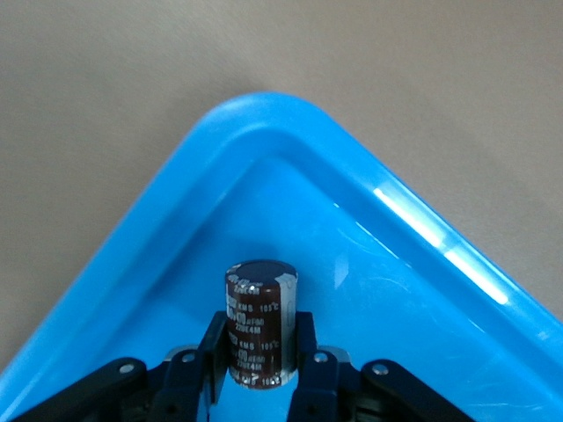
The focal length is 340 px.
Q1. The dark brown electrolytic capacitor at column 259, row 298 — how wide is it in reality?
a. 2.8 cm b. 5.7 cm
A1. a

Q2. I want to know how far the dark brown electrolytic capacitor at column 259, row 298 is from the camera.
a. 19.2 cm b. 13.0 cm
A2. b

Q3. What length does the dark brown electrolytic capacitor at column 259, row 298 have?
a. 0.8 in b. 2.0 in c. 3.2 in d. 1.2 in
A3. b

